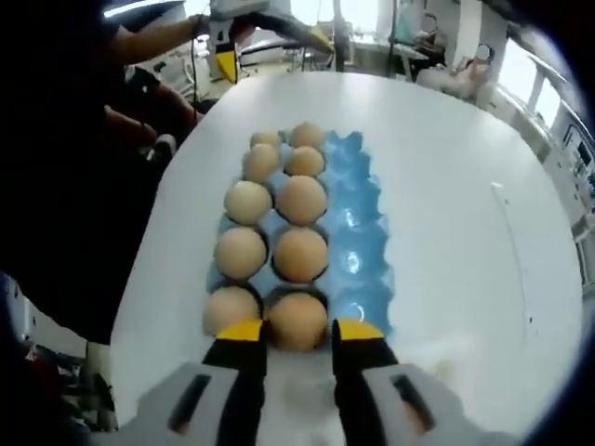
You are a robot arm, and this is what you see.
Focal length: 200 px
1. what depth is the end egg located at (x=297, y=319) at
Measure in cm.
10.8 centimeters
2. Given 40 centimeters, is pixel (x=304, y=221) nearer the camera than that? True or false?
true
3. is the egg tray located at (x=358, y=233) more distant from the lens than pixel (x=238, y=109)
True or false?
false
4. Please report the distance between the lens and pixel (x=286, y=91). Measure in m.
0.374 meters
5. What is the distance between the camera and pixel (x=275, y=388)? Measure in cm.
10.2 centimeters
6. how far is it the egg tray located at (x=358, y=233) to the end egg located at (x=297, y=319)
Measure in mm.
86 millimeters
